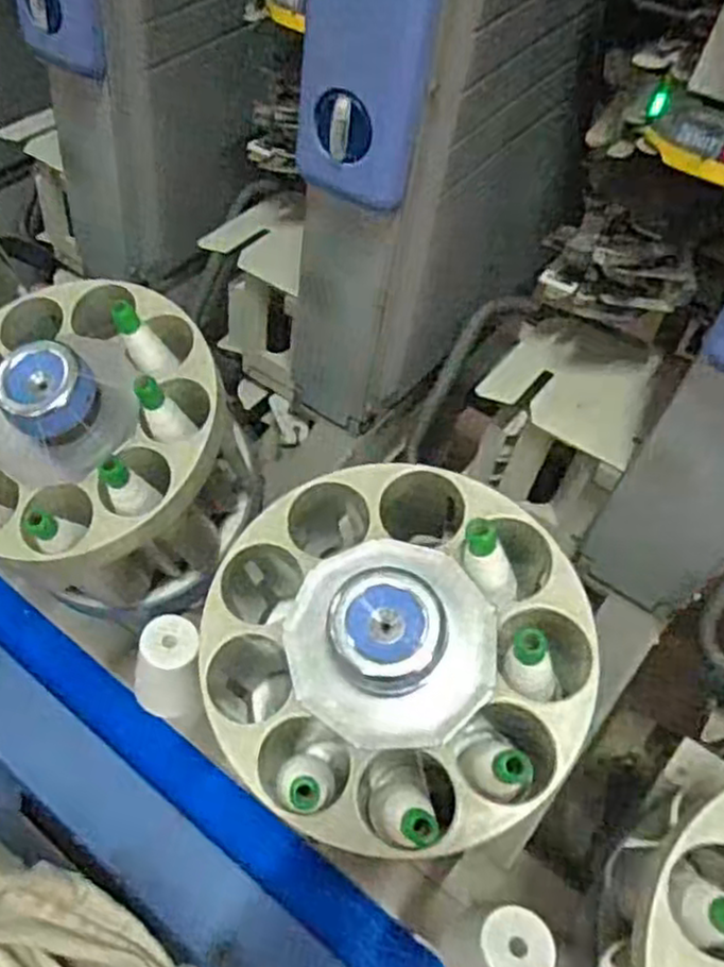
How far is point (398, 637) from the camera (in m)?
0.452
